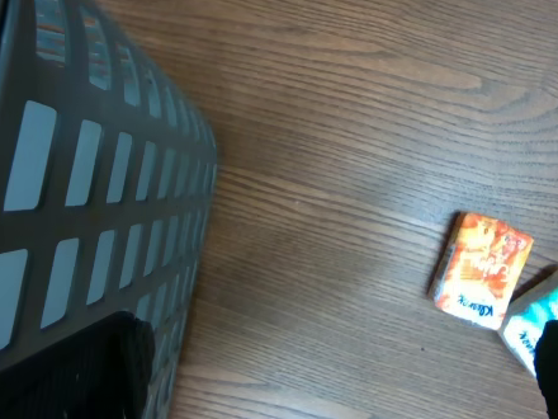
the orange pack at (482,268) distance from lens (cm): 30.4
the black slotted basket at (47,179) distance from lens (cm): 11.0
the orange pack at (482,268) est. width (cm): 5.6
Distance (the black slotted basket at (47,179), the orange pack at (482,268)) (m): 0.274
